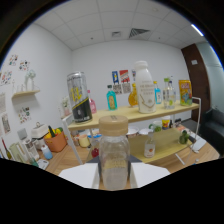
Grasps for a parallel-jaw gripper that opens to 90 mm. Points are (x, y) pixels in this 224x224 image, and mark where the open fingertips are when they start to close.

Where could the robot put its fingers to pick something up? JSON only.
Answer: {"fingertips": [[143, 141], [157, 141]]}

